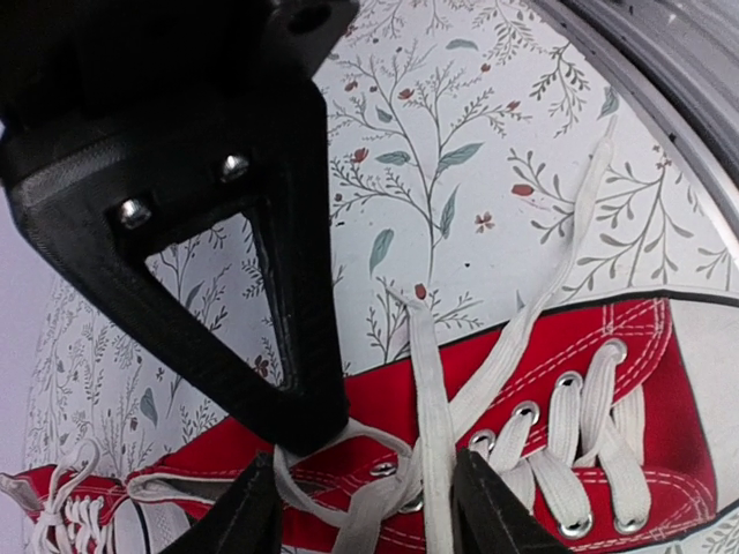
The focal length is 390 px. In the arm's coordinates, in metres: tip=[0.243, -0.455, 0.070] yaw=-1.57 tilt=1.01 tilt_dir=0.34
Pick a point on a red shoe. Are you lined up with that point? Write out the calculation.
Red shoe: pixel (81, 510)
Spot straight below the gripper: (386, 469)
Gap right in the picture: about -0.213 m
Gap up in the picture: about -0.052 m
Picture right, in the arm's axes = (cos(yaw), sin(yaw)) = (cos(-1.57), sin(-1.57)) = (0.001, -1.000)
Picture up, in the arm's axes = (-sin(yaw), cos(yaw)) = (1.000, 0.001)
Move = gap right * picture right + gap up * picture up = -0.213 * (0.001, -1.000) + (-0.052) * (1.000, 0.001) = (-0.052, 0.213) m
Target = tip + move = (0.243, -0.455) + (-0.052, 0.213) = (0.191, -0.242) m
Length of the move = sqrt((-0.052)^2 + 0.213^2) = 0.219 m
Lined up (within 0.02 m)? 0.219 >= 0.02, so no
